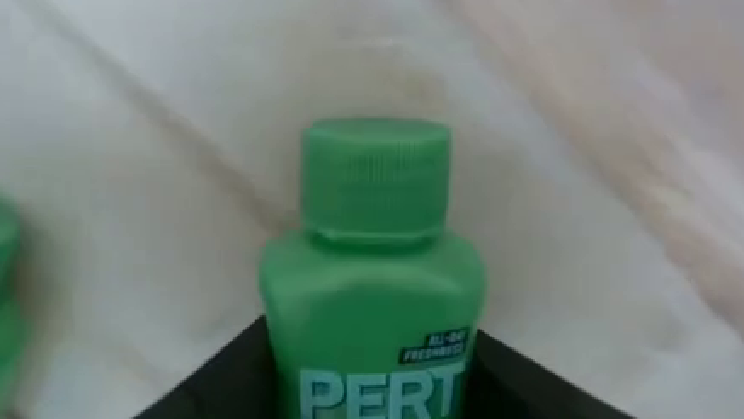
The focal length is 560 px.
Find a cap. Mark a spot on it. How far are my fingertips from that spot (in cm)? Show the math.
Where the fingertips would meet: at (364, 340), depth ≈ 10.9 cm
Cap: at (375, 159), depth ≈ 7.9 cm
Ahead = object depth − fingertip depth = 7.9 − 10.9 = -3.0 cm
Right of the fingertips ≈ -0.1 cm
Down from the fingertips ≈ -3.1 cm
Distance = √(ahead² + right² + down²) = √((-3.0)² + (-0.1)² + (-3.1)²) = 4.3 cm
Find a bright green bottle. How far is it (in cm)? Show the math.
Position in the image: (372, 278)
Edge pixels: (271, 334), (474, 334)
Apparent size = 474 − 271 = 203 px
True size ≈ 3.1 cm
Distance from the camera = focal length × true size / apparent size = 560 × 3.1 / 203 = 8.6 cm
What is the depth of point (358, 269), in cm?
8.0
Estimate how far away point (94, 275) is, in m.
0.106
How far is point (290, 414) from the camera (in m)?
0.086
